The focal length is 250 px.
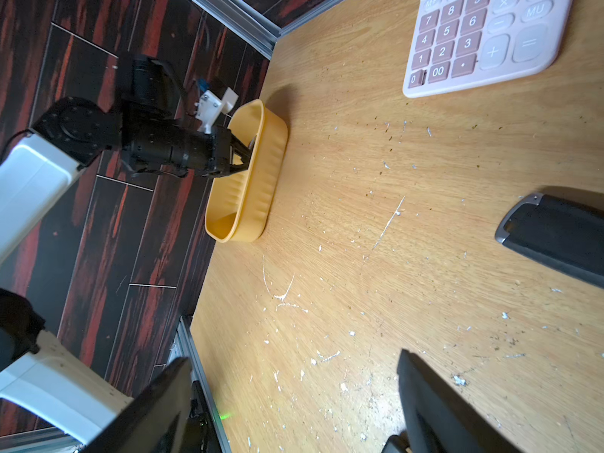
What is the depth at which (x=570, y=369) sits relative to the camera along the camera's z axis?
0.16 meters

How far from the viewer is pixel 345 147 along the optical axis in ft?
1.13

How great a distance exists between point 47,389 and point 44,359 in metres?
0.04

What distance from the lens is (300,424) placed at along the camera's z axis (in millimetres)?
310

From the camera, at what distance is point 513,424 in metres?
0.17

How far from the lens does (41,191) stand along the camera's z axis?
27.3cm

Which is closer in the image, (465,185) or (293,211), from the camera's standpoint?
(465,185)

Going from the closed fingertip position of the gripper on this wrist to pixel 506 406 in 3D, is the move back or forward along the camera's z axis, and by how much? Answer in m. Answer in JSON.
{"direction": "forward", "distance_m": 0.083}

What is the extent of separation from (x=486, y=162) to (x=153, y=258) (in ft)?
2.24

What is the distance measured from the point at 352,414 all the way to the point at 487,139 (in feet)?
0.88

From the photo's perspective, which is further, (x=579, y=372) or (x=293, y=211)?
(x=293, y=211)

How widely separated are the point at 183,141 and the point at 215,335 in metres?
0.38

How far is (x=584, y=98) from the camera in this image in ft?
0.59

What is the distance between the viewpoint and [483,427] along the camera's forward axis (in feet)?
0.22

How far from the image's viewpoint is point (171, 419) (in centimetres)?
8.6

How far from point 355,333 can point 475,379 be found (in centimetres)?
10.8

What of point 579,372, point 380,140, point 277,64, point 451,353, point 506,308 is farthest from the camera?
point 277,64

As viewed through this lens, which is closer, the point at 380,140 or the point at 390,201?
the point at 390,201

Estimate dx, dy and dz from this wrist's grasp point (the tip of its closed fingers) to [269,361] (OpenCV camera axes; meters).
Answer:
(-0.044, 0.137, 0.282)

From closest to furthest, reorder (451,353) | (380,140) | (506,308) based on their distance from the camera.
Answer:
(506,308)
(451,353)
(380,140)

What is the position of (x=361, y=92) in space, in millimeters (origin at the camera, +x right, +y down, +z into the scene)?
(78, -167, 341)

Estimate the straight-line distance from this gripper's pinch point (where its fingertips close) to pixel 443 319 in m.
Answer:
0.17

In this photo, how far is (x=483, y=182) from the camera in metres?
0.21

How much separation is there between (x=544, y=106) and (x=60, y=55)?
27.63 inches

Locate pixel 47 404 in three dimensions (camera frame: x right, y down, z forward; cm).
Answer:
(-32.9, 21.4, 31.0)

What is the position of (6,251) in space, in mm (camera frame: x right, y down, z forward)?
(-337, 27, 271)

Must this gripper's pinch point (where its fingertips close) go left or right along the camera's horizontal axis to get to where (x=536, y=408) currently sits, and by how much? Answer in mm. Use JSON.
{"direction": "right", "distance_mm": 151}
